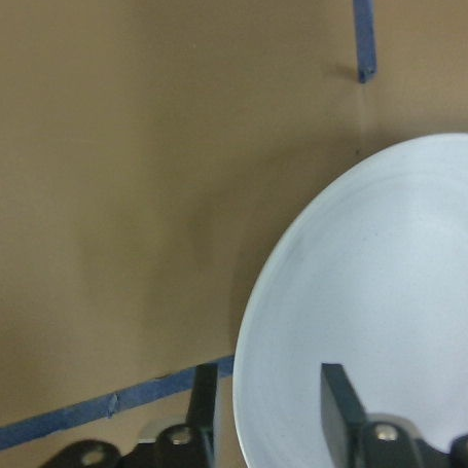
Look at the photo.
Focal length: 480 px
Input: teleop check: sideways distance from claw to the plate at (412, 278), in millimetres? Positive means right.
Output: 81
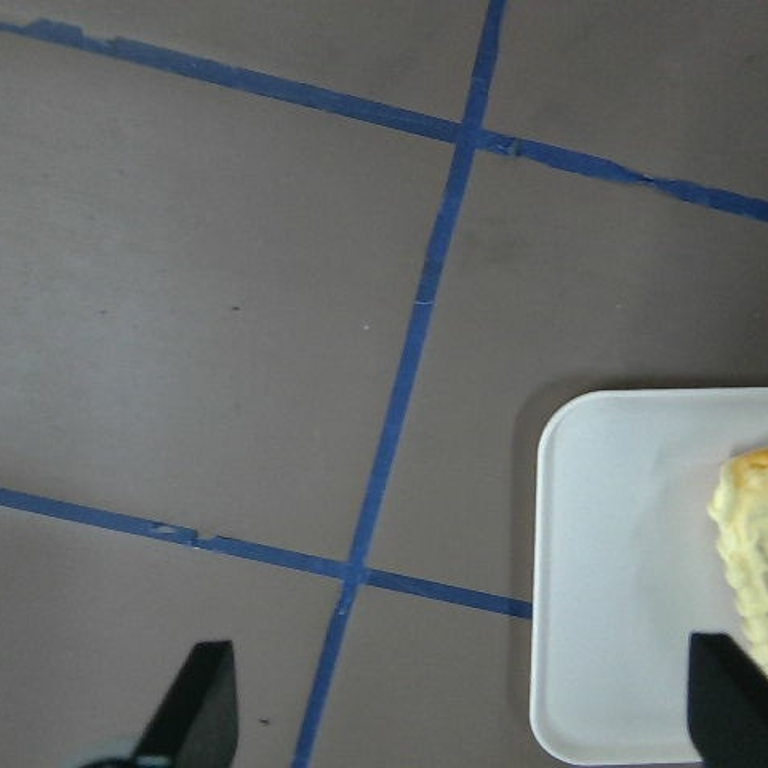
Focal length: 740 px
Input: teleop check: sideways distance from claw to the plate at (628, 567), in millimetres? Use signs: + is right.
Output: 112
